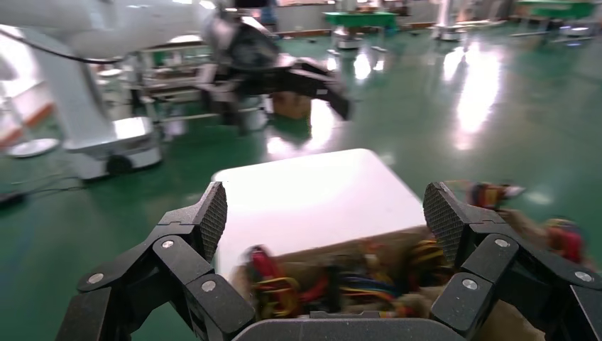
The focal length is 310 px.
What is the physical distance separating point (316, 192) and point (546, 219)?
1680mm

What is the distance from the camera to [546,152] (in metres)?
2.481

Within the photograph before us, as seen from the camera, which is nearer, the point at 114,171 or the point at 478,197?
the point at 478,197

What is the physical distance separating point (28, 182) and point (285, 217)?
8.268 feet

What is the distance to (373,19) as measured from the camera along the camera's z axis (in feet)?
19.531

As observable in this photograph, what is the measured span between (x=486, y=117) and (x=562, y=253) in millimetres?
3232

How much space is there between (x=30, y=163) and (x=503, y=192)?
10.968 feet

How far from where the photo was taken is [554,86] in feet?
12.690

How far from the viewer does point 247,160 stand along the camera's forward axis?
2.488 metres

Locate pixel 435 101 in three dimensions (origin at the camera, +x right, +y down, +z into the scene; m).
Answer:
(1.494, -0.821, 3.485)

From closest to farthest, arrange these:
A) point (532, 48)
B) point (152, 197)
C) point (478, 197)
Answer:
1. point (478, 197)
2. point (152, 197)
3. point (532, 48)

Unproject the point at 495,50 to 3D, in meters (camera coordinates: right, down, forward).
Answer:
(3.521, -2.251, 5.606)

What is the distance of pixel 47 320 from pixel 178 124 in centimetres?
211.3

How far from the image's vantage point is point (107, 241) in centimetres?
177.1

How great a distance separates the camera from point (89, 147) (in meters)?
2.121

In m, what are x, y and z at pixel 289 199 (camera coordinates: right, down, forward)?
(-0.039, 0.076, 0.911)

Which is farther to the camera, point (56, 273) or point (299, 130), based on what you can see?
point (299, 130)

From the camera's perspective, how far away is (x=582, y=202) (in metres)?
1.951

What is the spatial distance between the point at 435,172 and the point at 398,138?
575 mm

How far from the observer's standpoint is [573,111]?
124.76 inches

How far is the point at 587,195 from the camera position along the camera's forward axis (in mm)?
2014

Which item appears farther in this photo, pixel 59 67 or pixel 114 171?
pixel 114 171

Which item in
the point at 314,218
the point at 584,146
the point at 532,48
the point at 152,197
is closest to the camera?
the point at 314,218
